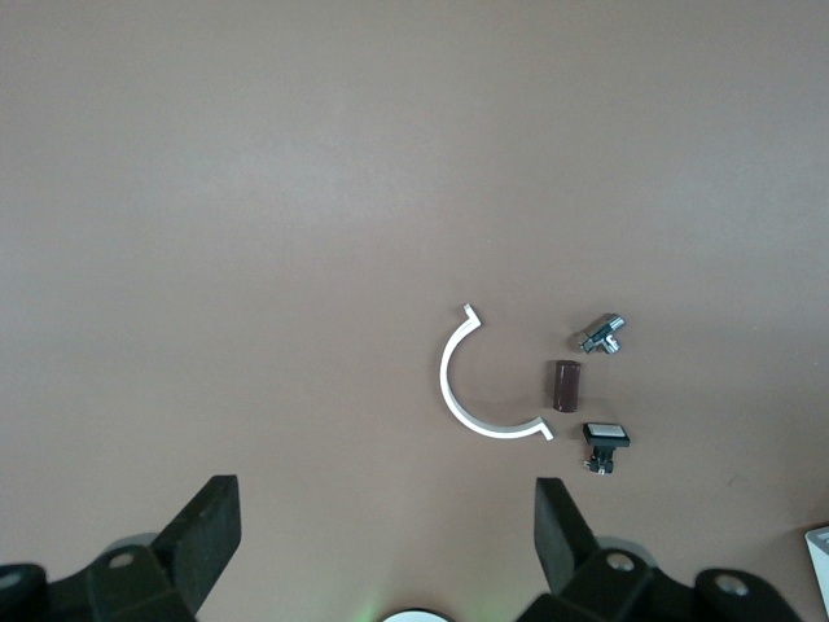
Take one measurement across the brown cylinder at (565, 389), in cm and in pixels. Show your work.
True size ≈ 6.3 cm
Edge pixels: (564, 411), (568, 361)
Size in the image = √((568 − 564)² + (411 − 361)²) = 50 px
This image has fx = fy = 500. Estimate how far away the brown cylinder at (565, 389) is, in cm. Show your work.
Depth = focal length × true size ÷ size in the image = 500 × 6.3 ÷ 50 = 63.0 cm
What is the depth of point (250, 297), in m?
0.663
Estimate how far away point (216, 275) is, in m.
0.662
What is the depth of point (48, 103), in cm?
64.5
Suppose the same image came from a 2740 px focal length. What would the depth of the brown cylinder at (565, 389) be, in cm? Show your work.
Depth = focal length × true size ÷ size in the image = 2740 × 6.3 ÷ 50 = 345.2 cm
